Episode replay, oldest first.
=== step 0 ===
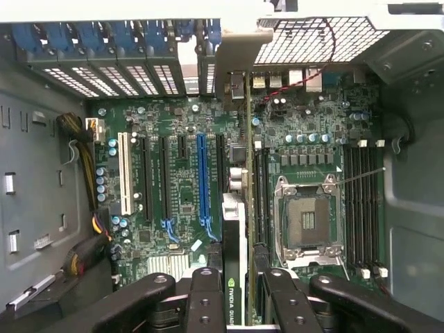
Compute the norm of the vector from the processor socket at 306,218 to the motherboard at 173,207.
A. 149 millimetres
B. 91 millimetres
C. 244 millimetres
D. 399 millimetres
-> A. 149 millimetres
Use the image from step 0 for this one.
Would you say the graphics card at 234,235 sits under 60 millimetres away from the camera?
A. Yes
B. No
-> B. No
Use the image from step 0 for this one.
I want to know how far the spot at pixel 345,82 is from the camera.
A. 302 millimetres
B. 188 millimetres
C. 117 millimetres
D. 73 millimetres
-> A. 302 millimetres
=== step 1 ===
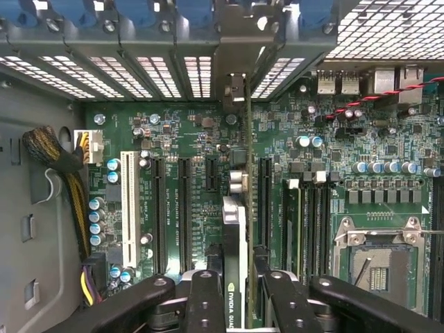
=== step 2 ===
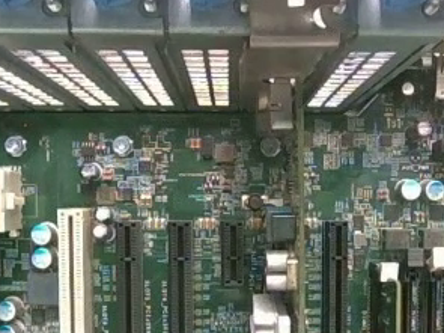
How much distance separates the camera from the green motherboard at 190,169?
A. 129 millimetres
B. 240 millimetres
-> B. 240 millimetres
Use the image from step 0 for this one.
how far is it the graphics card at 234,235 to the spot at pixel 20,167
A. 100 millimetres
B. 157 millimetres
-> B. 157 millimetres
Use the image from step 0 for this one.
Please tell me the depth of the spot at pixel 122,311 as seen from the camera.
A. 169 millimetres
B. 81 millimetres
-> B. 81 millimetres
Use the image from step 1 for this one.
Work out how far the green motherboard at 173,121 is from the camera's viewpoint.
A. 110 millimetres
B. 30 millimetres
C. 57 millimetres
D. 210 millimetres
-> D. 210 millimetres
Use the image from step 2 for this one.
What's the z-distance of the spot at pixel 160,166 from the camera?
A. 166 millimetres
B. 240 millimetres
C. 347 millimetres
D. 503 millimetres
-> B. 240 millimetres
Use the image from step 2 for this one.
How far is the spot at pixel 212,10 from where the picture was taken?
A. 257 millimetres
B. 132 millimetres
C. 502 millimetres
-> B. 132 millimetres
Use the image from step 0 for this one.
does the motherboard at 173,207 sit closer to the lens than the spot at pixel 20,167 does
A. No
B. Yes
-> A. No
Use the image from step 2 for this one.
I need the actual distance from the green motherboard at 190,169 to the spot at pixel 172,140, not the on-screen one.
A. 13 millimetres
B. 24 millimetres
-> A. 13 millimetres
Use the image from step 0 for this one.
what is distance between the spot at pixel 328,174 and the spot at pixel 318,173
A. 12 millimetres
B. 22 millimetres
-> A. 12 millimetres
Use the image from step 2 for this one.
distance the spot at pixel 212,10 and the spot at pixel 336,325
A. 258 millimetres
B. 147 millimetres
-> B. 147 millimetres
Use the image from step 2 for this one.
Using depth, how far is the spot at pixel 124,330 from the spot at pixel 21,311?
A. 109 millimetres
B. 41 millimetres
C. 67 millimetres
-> B. 41 millimetres
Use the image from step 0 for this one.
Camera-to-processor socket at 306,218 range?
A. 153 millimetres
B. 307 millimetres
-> B. 307 millimetres
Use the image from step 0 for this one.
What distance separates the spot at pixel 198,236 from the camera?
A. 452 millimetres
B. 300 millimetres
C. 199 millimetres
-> B. 300 millimetres
